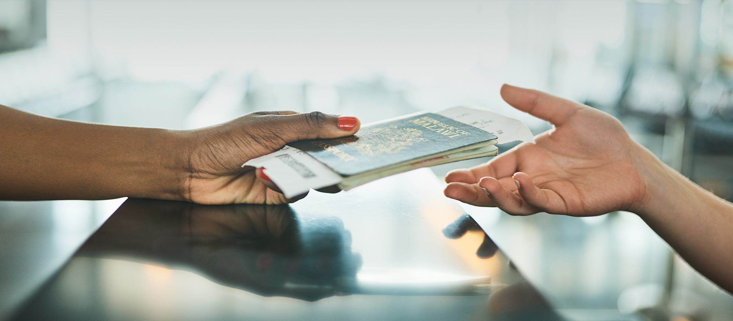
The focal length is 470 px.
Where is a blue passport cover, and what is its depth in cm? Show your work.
Pixel: (391, 142)
Endpoints: (289, 145), (495, 136)
Span in pixels = sqrt((495 - 289)^2 + (145 - 136)^2) = 206 px
Real span ≈ 14.9 cm
Distance = focal length * real span / span in pixels = 470 * 14.9 / 206 = 34.0 cm
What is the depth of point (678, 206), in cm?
38.2
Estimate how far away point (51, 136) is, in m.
0.324
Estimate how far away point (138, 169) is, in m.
0.329
